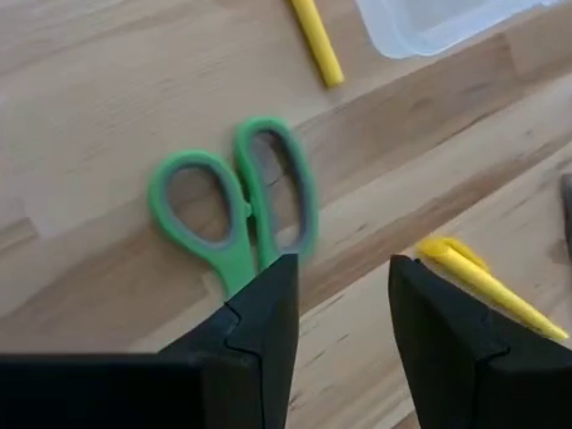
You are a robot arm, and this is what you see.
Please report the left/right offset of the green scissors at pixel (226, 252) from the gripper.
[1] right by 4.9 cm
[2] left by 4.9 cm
[2] left by 4.9 cm
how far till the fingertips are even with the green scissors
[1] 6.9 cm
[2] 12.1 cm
[1] 6.9 cm
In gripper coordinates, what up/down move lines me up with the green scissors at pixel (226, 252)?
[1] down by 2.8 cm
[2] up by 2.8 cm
[1] down by 2.8 cm
